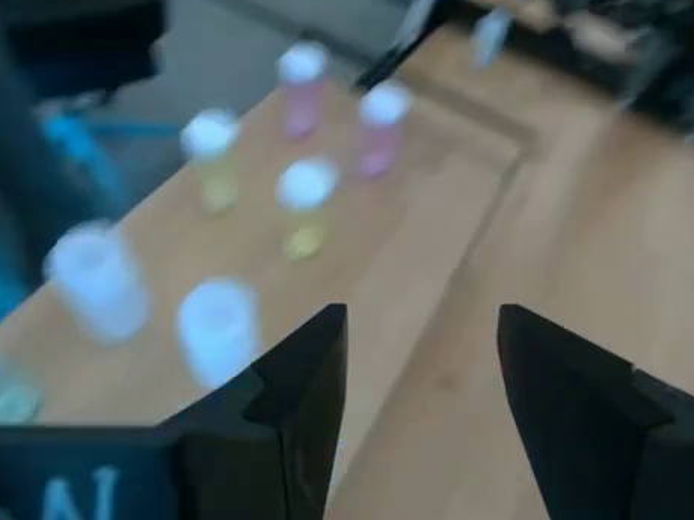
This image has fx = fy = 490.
<question>Identify whether the end effector should move up or down in the wrist image to point at the pink bottle at column 386, row 101. Use a full sentence.</question>
<answer>Per the wrist feed, pointing the jaws at the pink bottle at column 386, row 101 needs a move up.</answer>
<question>Identify whether the end effector should move up or down in the wrist image to point at the small white-capped medicine bottle at column 211, row 131. Use a full sentence.</question>
<answer>Per the wrist feed, pointing the jaws at the small white-capped medicine bottle at column 211, row 131 needs a move up.</answer>
<question>How far laterally do the gripper fingers have to travel to be aligned with the small white-capped medicine bottle at column 211, row 131? Use a full sentence.</question>
<answer>The sideways correction needed to align the end effector with the small white-capped medicine bottle at column 211, row 131 is 10.0 centimetres to the left.</answer>
<question>Tell me whether the jaws would still fall short of the pink bottle at column 386, row 101 once pushed 12 centimetres along their axis. Return a boolean.</question>
<answer>True</answer>
